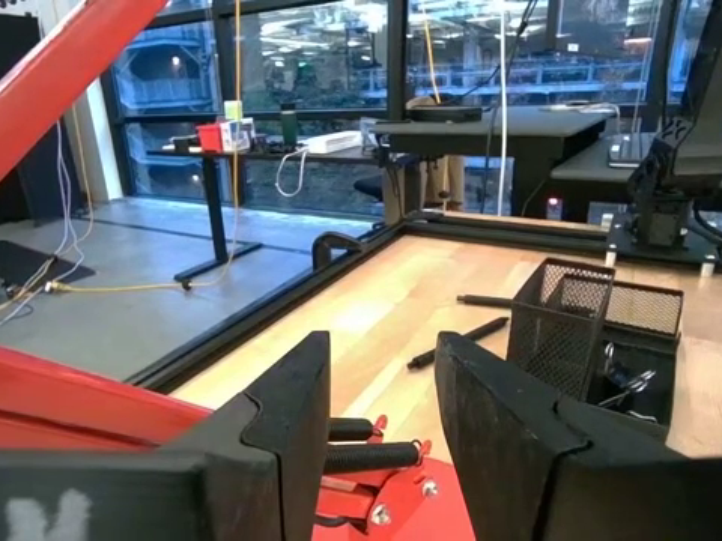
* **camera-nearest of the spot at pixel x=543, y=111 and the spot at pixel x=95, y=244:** the spot at pixel x=543, y=111
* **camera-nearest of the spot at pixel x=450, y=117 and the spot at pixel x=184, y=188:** the spot at pixel x=450, y=117
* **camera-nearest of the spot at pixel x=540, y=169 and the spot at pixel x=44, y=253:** the spot at pixel x=540, y=169
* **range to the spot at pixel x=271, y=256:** 3.21 m
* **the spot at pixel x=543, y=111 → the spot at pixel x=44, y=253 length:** 3.35 m
